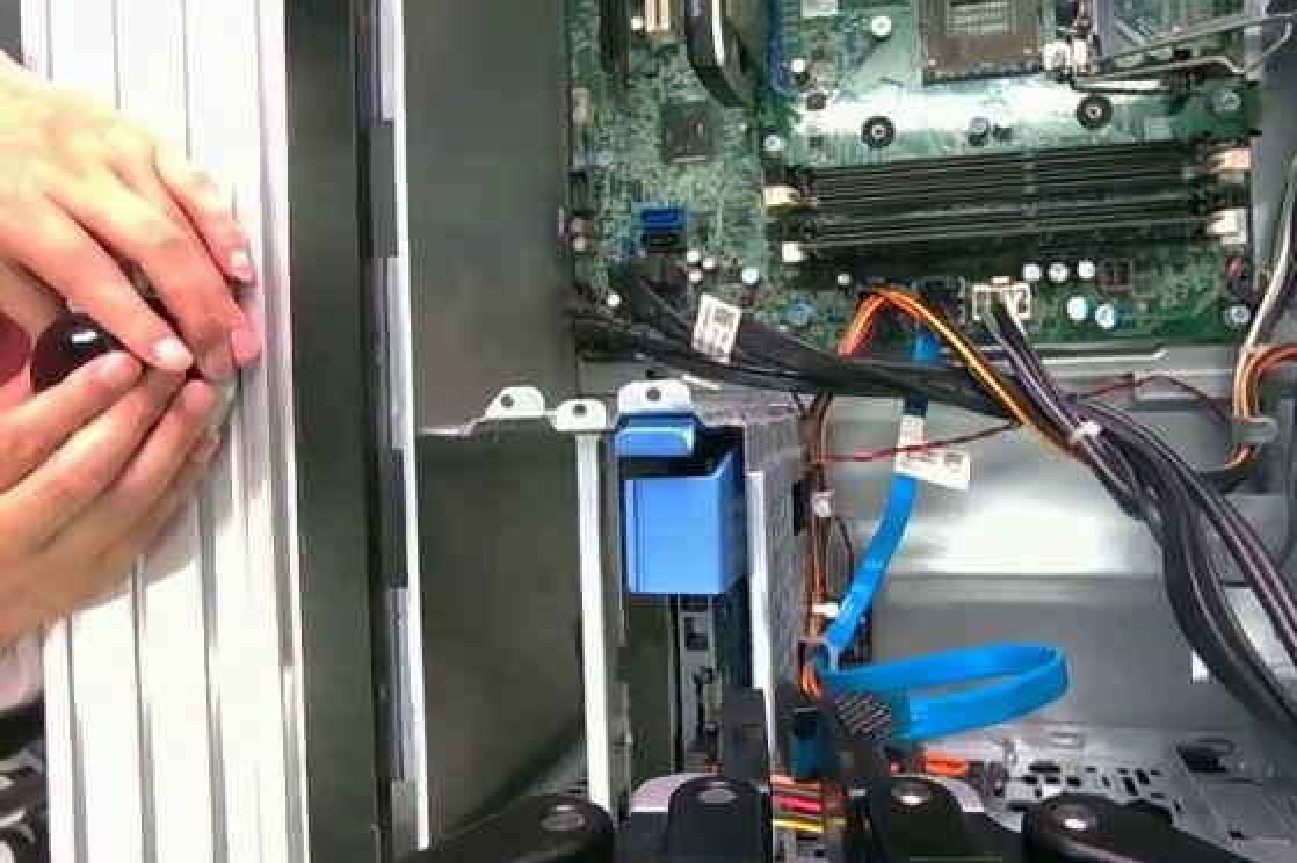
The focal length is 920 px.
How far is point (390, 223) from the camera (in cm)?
21.3
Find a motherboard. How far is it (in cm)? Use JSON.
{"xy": [936, 54], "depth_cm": 33.3}
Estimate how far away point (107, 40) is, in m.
0.444
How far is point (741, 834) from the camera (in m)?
0.104
